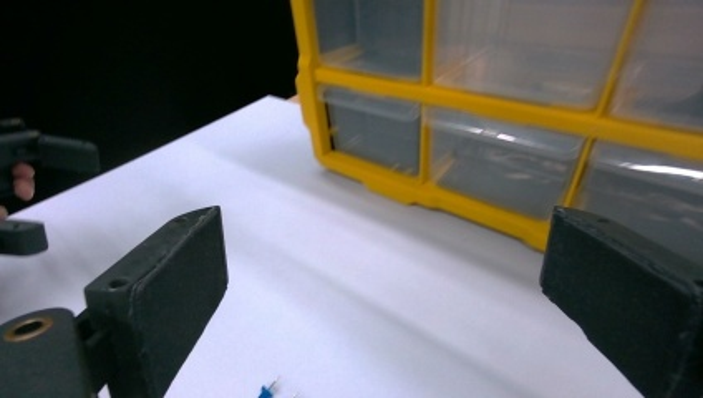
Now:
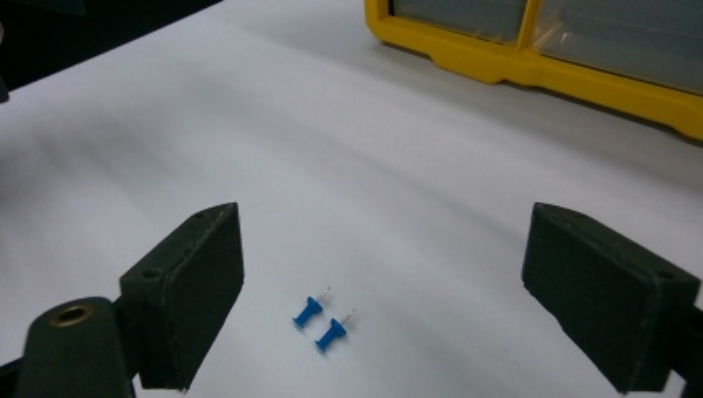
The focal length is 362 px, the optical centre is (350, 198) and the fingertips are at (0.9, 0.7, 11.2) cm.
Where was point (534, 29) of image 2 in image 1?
[431, 168]
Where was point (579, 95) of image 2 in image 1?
[466, 215]
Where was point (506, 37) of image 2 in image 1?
[414, 172]
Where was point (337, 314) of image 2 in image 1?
out of view
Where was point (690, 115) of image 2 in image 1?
[530, 233]
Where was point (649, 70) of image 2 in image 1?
[505, 201]
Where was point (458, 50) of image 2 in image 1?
[381, 180]
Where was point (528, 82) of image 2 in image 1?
[431, 204]
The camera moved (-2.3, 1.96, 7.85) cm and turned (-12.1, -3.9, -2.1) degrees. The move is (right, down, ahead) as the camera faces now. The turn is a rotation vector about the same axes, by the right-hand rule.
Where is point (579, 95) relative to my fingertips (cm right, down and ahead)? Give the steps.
Same point in image 1: (466, 215)
Lens distortion: small
With the camera's turn undone = (466, 215) rotated by (12.1, 3.9, 2.1) degrees = (496, 142)
Disparity in x = 496 - 579 = -83 px
Pixels from centre = 496 - 350 = 146 px
Depth = (focal length * move right - pixels from centre * move ahead) / disparity = (362 * (-2.3) - 146 * 7.85) / (-83) = (-832.6 - 1146.1) / (-83) = -1978.7 / (-83) = 23.8 cm
Right of the camera ≈ 15.2 cm
Down from the camera ≈ -6.9 cm
Offset = (right, down, depth) - fingertips = (15.2, -6.9, 23.8) - (0.9, 0.7, 11.2) = (14.3, -7.6, 12.6) cm
Is that point where the fingertips would close? no
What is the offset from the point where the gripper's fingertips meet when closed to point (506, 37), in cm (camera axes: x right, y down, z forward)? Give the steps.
Same point in image 1: (414, 172)
Lens distortion: small
With the camera's turn undone = (414, 172) rotated by (12.1, 3.9, 2.1) degrees = (445, 95)
Disparity in x = 445 - 506 = -61 px
Pixels from centre = 445 - 350 = 95 px
Depth = (focal length * move right - pixels from centre * move ahead) / disparity = (362 * (-2.3) - 95 * 7.85) / (-61) = (-832.6 - 745.75) / (-61) = -1578.35 / (-61) = 25.9 cm
Right of the camera ≈ 11.3 cm
Down from the camera ≈ -11.7 cm
Offset = (right, down, depth) - fingertips = (11.3, -11.7, 25.9) - (0.9, 0.7, 11.2) = (10.4, -12.4, 14.7) cm
Is that point where the fingertips would close? no
